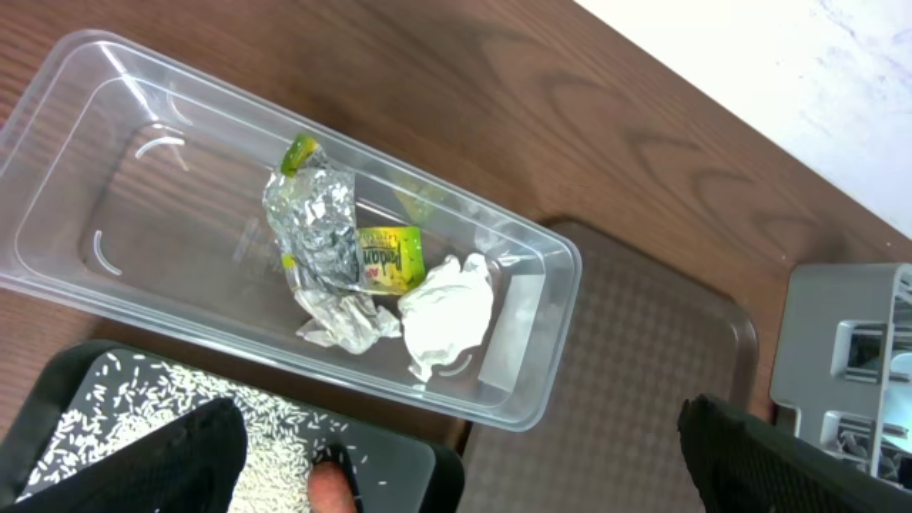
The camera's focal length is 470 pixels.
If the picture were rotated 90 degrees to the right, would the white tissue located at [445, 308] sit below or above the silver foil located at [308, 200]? Below.
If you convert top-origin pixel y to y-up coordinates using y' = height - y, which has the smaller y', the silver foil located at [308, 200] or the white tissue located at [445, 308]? The white tissue.
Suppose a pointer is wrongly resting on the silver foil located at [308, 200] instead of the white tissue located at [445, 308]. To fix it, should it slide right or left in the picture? Right.
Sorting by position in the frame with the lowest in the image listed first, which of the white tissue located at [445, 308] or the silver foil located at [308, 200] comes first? The white tissue.
